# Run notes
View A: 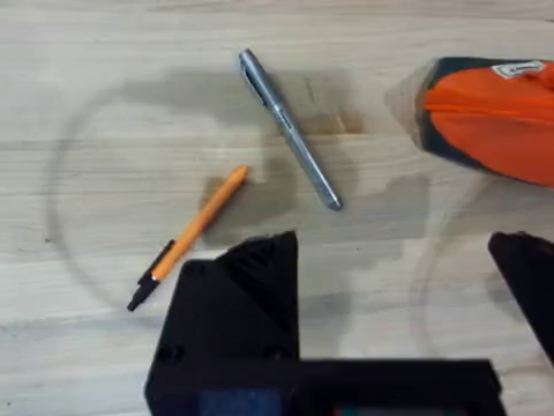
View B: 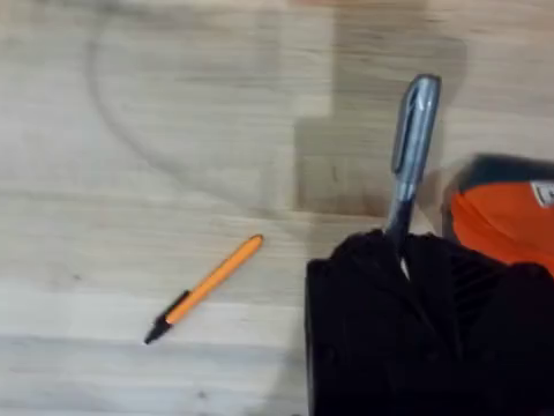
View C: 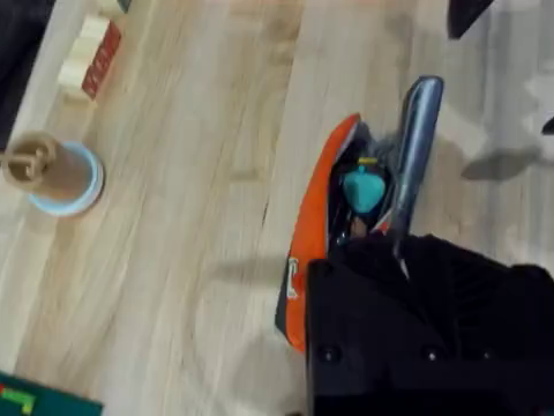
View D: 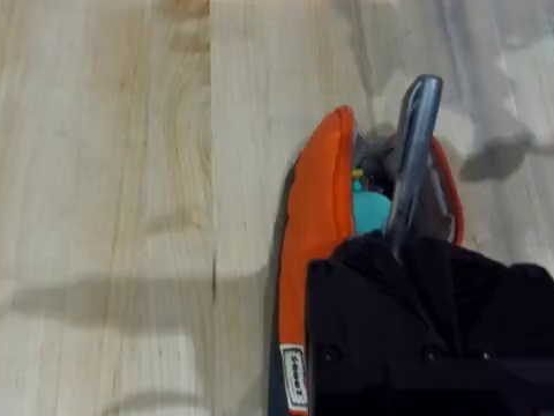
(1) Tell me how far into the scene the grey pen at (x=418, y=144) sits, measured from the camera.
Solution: 18.6 cm
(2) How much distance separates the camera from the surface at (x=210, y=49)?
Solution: 34.5 cm
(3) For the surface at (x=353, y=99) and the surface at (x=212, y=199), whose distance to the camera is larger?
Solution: The surface at (x=353, y=99)
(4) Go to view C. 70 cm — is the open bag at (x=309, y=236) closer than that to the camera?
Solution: Yes
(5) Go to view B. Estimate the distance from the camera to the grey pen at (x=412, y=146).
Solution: 18.5 cm
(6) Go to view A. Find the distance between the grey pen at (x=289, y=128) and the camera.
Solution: 32.8 cm
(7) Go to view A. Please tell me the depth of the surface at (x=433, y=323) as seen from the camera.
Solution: 38.1 cm
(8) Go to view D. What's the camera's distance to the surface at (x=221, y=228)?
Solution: 30.3 cm
